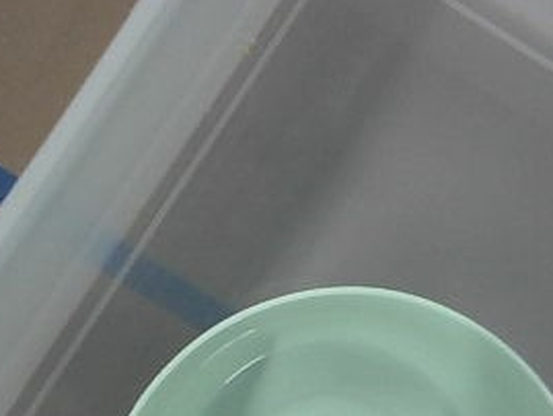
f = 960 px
the point at (77, 326) distance to camera: 0.29 m
the point at (393, 382) camera range: 0.28 m
the point at (432, 1) ↔ the point at (77, 326) distance: 0.15 m
the point at (231, 394) z distance from camera: 0.28 m
depth of the point at (177, 320): 0.30 m
camera-to-point at (457, 68) distance: 0.31 m
lens-to-point at (432, 1) distance: 0.31 m
